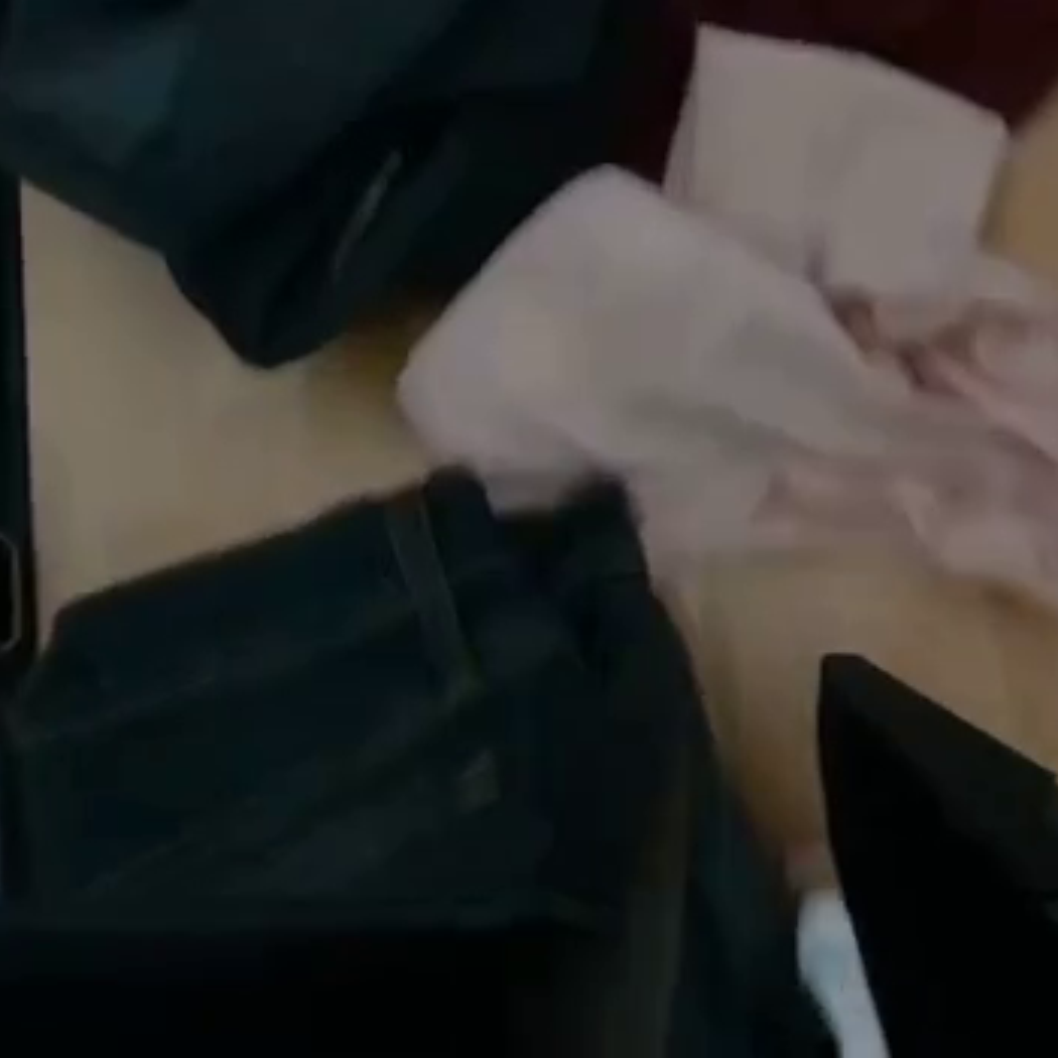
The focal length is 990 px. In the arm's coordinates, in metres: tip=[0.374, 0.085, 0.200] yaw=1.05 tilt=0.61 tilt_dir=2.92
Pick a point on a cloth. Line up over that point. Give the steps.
Cloth: pixel (802, 418)
Where the gripper would land: (827, 722)
Gap right in the picture ≈ -0.005 m
Gap up in the picture ≈ 0.095 m
Picture right, in the arm's axes = (cos(yaw), sin(yaw)) = (cos(1.05), sin(1.05)) = (0.498, 0.867)
Picture up, in the arm's axes = (-sin(yaw), cos(yaw)) = (-0.867, 0.498)
Move = gap right · picture right + gap up · picture up = -0.005 · (0.498, 0.867) + 0.095 · (-0.867, 0.498) = (-0.085, 0.043) m
Target = tip + move = (0.374, 0.085) + (-0.085, 0.043) = (0.289, 0.128) m
Distance to move = √((-0.085)² + 0.043²) = 0.095 m
Lined up to begin with (within 0.02 m)? 0.095 ≥ 0.02, so no
